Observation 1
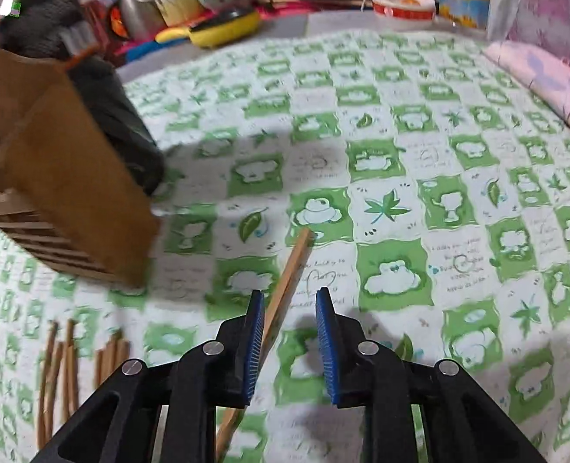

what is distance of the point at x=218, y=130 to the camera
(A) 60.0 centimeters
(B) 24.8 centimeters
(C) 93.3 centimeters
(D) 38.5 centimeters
B
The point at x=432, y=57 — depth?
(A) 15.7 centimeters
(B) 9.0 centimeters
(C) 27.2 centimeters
C
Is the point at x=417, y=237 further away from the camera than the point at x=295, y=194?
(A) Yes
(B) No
B
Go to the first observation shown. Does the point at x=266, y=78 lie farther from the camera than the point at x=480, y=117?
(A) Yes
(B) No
A
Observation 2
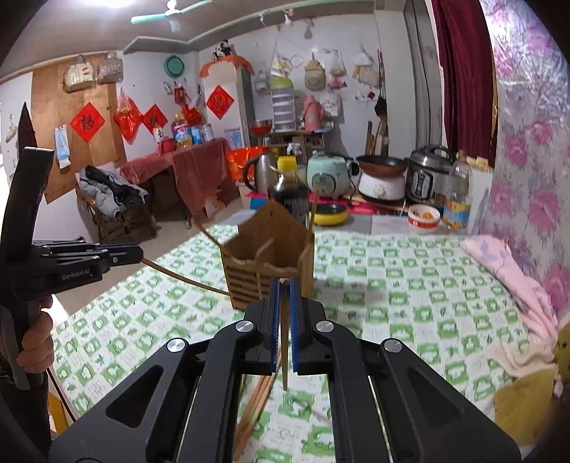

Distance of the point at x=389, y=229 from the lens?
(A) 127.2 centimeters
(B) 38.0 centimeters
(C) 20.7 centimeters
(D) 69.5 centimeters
D
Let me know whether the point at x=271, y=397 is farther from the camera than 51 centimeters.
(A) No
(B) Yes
A
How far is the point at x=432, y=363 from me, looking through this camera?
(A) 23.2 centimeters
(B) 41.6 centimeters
A
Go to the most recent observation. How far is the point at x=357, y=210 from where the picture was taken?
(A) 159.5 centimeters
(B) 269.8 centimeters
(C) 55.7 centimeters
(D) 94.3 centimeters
D
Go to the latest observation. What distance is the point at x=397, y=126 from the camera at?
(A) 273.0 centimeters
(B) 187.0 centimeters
B
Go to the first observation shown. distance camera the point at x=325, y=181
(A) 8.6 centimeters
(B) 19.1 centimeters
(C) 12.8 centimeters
B
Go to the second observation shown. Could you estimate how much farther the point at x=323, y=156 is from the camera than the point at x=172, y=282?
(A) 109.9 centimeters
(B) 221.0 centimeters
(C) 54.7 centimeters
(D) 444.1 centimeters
C
